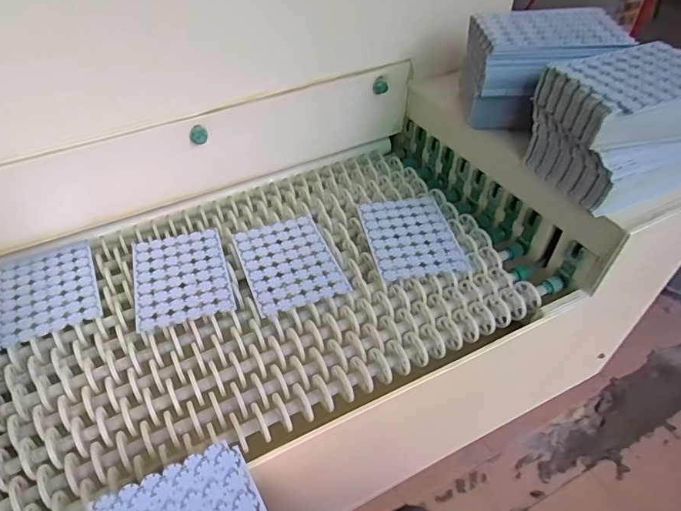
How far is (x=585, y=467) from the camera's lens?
4.409 ft

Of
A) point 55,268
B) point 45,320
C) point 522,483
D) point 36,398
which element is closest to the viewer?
point 36,398

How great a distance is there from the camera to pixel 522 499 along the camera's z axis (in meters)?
1.267

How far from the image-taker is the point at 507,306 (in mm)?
584

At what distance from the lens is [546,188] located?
59.0 centimetres

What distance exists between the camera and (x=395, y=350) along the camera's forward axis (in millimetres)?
530

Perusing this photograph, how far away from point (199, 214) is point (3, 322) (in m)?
0.288

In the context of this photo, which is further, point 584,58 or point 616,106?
point 584,58

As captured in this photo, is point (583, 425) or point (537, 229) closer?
point (537, 229)

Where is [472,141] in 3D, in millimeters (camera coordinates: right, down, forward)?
(184, -157, 677)

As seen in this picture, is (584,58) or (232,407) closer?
(232,407)

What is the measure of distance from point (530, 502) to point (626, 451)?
354mm

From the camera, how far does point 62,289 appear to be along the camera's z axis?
22.27 inches

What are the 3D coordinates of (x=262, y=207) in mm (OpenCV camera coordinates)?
(-121, -72, 710)

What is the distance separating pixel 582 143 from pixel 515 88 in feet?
0.404

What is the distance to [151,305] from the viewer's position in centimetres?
54.8

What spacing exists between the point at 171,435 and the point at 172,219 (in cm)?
34.6

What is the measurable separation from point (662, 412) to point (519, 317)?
1.238 meters

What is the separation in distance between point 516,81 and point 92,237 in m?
0.600

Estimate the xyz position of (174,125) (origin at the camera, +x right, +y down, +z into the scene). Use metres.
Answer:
(-0.241, -0.185, 0.673)

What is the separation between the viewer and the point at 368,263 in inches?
24.68

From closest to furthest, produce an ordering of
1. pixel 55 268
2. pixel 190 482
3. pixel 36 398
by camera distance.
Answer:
pixel 190 482 < pixel 36 398 < pixel 55 268

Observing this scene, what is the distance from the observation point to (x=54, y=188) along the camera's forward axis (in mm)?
610
